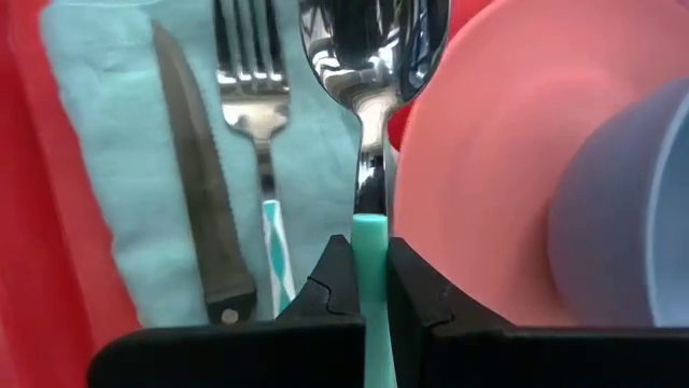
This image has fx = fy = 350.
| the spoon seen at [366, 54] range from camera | 11 centimeters |
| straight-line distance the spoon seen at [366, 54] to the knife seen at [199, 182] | 8 centimeters |
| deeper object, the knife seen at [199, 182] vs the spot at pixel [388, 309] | the knife seen at [199, 182] |
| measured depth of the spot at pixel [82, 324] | 14 centimeters |
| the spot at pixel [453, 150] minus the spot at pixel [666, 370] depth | 13 centimeters |
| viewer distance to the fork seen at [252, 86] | 15 centimeters |
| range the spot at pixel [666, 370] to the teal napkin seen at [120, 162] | 16 centimeters |
